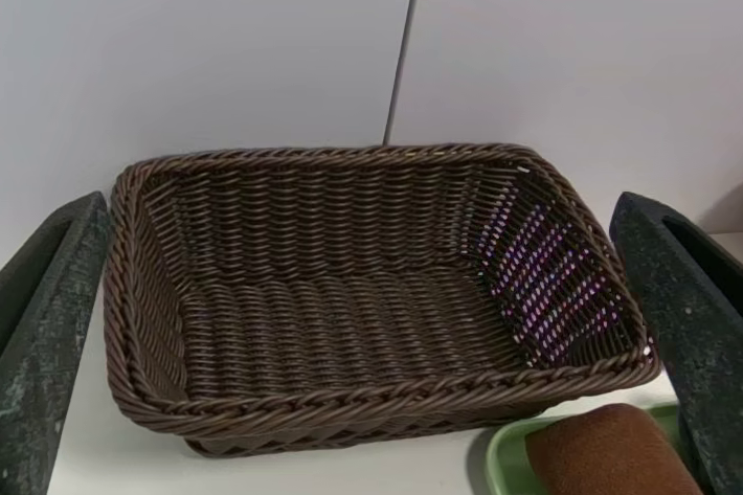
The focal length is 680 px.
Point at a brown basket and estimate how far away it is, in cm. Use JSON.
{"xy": [365, 294], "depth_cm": 49.7}
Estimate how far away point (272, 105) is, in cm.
43.2
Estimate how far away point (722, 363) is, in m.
0.086
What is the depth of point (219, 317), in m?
0.470
